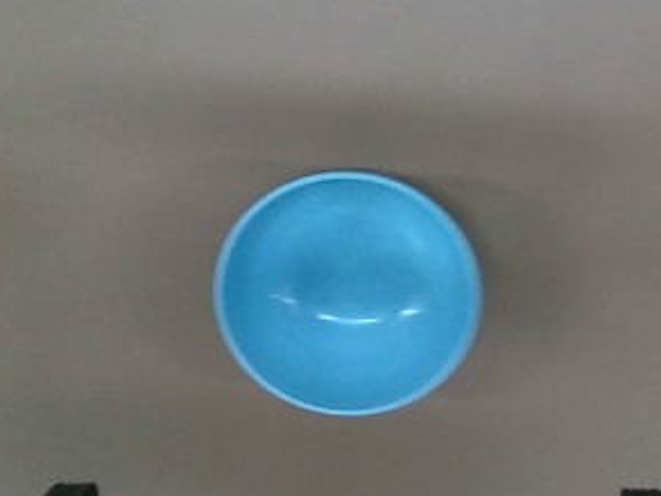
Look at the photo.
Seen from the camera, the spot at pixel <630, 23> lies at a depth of 0.445 metres.
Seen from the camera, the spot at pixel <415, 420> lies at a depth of 0.537 metres.
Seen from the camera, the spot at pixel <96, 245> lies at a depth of 0.515 metres.
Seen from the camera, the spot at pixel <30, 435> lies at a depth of 0.561 metres.
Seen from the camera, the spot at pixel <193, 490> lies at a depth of 0.566 metres.
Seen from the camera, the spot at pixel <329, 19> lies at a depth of 0.459 metres.
